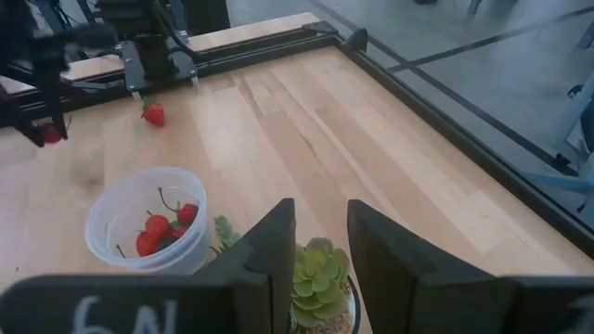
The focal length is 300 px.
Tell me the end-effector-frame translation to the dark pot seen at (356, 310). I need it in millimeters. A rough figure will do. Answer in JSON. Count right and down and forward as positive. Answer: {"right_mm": 38, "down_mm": 135, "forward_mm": 87}
